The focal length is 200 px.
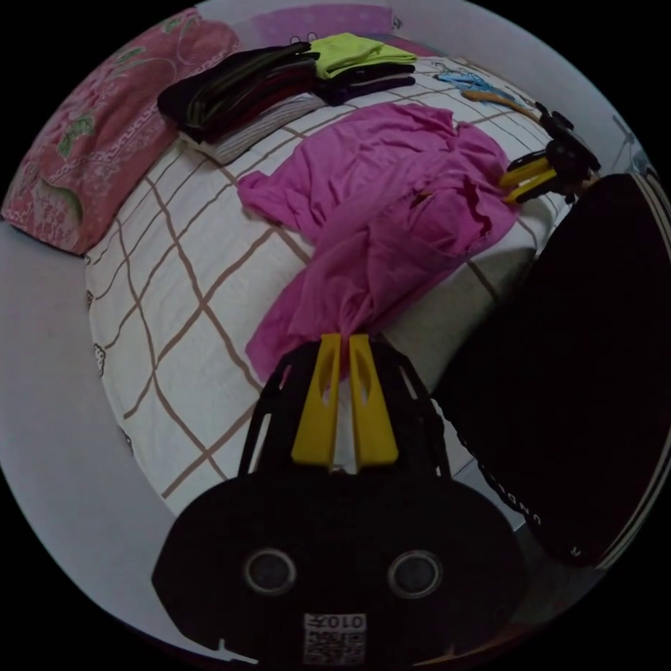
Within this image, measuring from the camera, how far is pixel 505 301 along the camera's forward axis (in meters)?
0.267

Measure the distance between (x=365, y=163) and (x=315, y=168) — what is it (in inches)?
3.87

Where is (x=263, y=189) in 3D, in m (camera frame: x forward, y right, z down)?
(0.269, -0.117, -0.237)

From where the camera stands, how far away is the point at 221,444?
298 mm

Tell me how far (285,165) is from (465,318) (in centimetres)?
39.9

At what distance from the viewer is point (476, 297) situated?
268 millimetres

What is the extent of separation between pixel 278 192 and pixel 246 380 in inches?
12.01

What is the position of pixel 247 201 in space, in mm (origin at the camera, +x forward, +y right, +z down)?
(271, -143, -218)

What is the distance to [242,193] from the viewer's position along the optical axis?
0.269 metres

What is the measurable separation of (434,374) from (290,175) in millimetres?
390

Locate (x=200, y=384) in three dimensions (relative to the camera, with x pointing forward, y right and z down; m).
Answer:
(0.303, -0.235, 0.085)

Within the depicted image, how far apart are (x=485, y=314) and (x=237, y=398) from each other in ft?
1.376

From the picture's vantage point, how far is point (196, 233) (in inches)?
13.03

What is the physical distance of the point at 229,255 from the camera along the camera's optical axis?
0.314 m

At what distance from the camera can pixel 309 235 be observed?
285mm

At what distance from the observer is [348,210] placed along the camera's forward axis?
0.243m

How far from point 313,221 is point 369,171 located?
156 millimetres

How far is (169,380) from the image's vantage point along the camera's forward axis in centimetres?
30.3
